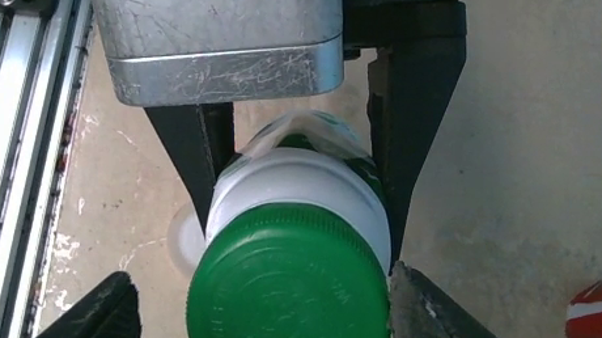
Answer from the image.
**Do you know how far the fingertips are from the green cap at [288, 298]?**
approx 5 mm

